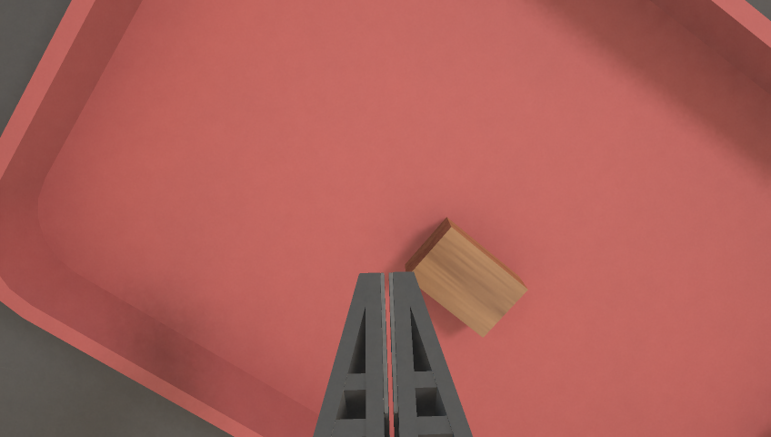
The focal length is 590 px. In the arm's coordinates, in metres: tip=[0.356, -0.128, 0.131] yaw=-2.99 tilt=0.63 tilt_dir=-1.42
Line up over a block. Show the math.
Block: at (465, 278)
Where the gripper would land if lowered vertically: (382, 196)
Gap right in the image: about 0.025 m
Gap up in the image: about -0.025 m
Image right, in the arm's axes = (cos(yaw), sin(yaw)) = (cos(-2.99), sin(-2.99)) = (-0.989, -0.151)
Image up, in the arm's axes = (-sin(yaw), cos(yaw)) = (0.151, -0.989)
Move = gap right * image right + gap up * image up = 0.025 * (-0.989, -0.151) + (-0.025) * (0.151, -0.989) = (-0.029, 0.021) m
Target = tip + move = (0.356, -0.128) + (-0.029, 0.021) = (0.327, -0.107) m
Length of the move = sqrt((-0.029)^2 + 0.021^2) = 0.036 m
Already lined up (within 0.02 m)? 0.036 >= 0.02, so no
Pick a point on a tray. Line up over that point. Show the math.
Tray: at (348, 153)
Where the gripper would land if lowered vertically: (382, 196)
Gap right in the image: about -0.010 m
Gap up in the image: about 0.015 m
Image right, in the arm's axes = (cos(yaw), sin(yaw)) = (cos(-2.99), sin(-2.99)) = (-0.989, -0.151)
Image up, in the arm's axes = (-sin(yaw), cos(yaw)) = (0.151, -0.989)
Move = gap right * image right + gap up * image up = -0.010 * (-0.989, -0.151) + 0.015 * (0.151, -0.989) = (0.012, -0.013) m
Target = tip + move = (0.356, -0.128) + (0.012, -0.013) = (0.368, -0.141) m
Length of the move = sqrt(0.012^2 + (-0.013)^2) = 0.018 m
Already lined up (within 0.02 m)? 0.018 < 0.02, so yes
